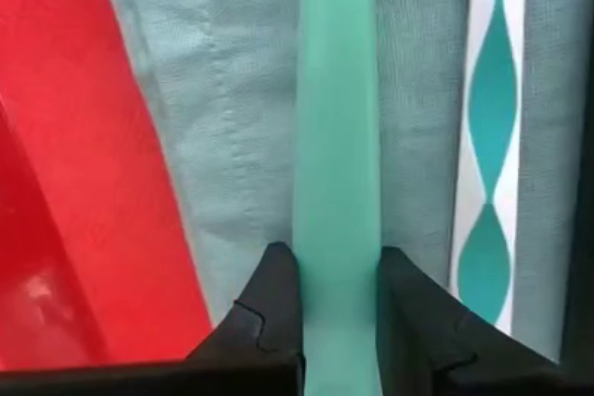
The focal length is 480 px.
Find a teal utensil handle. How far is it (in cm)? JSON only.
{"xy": [337, 142], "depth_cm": 9.5}
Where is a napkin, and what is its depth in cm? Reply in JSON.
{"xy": [230, 96], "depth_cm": 10.3}
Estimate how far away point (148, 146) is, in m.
0.118
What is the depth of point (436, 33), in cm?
9.4
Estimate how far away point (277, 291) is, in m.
0.082
